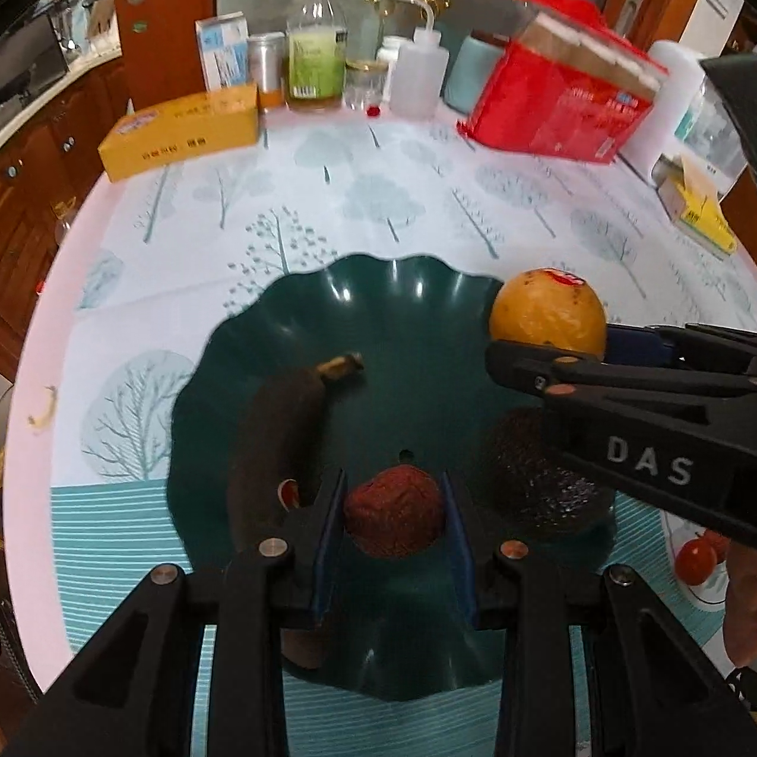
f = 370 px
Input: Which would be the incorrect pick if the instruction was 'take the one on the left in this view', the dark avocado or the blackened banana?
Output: the dark avocado
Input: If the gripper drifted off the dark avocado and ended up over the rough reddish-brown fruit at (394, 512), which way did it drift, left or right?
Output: left
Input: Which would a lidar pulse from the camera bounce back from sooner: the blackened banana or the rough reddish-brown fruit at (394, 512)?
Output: the rough reddish-brown fruit
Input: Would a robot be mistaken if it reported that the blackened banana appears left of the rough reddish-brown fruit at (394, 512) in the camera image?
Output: no
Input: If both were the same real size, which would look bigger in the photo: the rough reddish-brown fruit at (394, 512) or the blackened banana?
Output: the rough reddish-brown fruit
